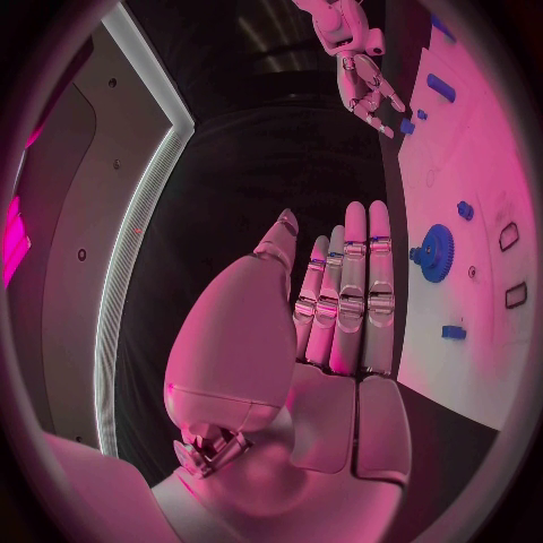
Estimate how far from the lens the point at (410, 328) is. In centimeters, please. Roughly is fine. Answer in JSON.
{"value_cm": 17}

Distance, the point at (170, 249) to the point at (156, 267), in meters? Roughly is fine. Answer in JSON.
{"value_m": 0.17}

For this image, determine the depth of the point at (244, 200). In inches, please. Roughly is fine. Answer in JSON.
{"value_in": 29}

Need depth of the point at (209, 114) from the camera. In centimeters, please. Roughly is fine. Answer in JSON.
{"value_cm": 116}

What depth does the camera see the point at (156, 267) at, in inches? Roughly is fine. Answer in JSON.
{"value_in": 35}

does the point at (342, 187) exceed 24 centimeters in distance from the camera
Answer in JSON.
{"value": true}

